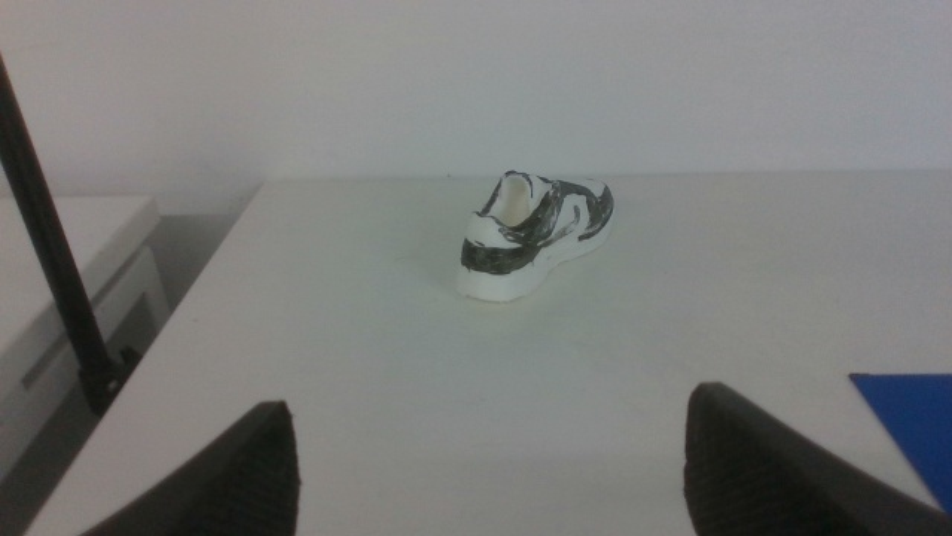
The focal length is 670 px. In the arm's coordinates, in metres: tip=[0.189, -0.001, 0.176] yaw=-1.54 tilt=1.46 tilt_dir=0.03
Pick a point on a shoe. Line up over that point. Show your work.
Shoe: pixel (531, 235)
Spot straight below the gripper: below the picture
Error right in the picture ~ 0.032 m
Error up in the picture ~ 0.306 m
Picture right, in the arm's axes = (cos(yaw), sin(yaw)) = (cos(-1.54), sin(-1.54)) = (0.031, -1.000)
Picture up, in the arm's axes = (-sin(yaw), cos(yaw)) = (1.000, 0.031)
Move = error right * picture right + error up * picture up = 0.032 * (0.031, -1.000) + 0.306 * (1.000, 0.031) = (0.307, -0.023) m
New position = tip + move = (0.189, -0.001) + (0.307, -0.023) = (0.496, -0.024) m
Distance to move = sqrt(0.307**2 + (-0.023)**2) = 0.308 m
Lined up before the move (within 0.02 m)? 0.308 >= 0.02, so no
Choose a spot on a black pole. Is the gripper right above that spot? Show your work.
Black pole: pixel (54, 244)
Spot straight below the gripper: below the picture
Error right in the picture ~ -0.260 m
Error up in the picture ~ 0.283 m
Picture right, in the arm's axes = (cos(yaw), sin(yaw)) = (cos(-1.54), sin(-1.54)) = (0.031, -1.000)
Picture up, in the arm's axes = (-sin(yaw), cos(yaw)) = (1.000, 0.031)
Move = error right * picture right + error up * picture up = -0.260 * (0.031, -1.000) + 0.283 * (1.000, 0.031) = (0.275, 0.269) m
New position = tip + move = (0.189, -0.001) + (0.275, 0.269) = (0.464, 0.268) m
Distance to move = sqrt(0.275**2 + 0.269**2) = 0.385 m
Lined up (within 0.02 m)? 0.385 >= 0.02, so no
